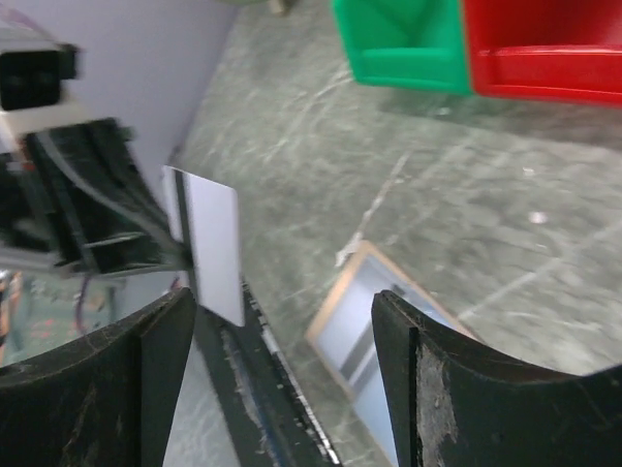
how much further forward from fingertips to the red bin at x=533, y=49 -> 5.0 in
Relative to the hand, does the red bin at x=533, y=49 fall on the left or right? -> right
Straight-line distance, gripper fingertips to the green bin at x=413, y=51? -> 8.4 in
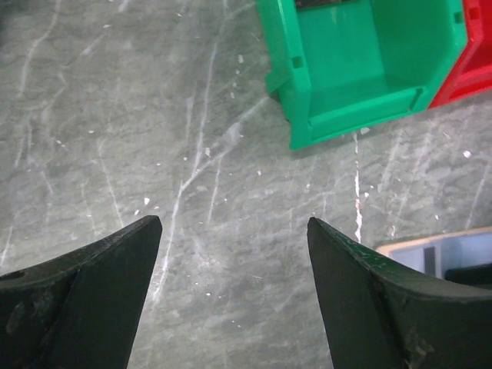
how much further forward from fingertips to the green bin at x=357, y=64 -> 6.8 in
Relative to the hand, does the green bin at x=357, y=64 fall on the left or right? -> right
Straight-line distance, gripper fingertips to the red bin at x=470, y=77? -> 8.8 in
